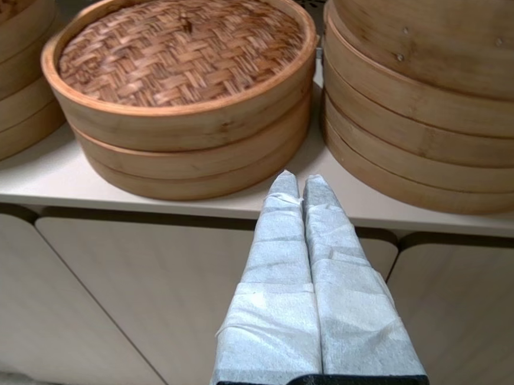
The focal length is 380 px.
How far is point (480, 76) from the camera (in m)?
0.27
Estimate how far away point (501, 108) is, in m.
0.28
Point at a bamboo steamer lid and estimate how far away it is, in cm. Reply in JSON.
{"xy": [178, 72], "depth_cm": 35.2}
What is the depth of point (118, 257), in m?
0.49
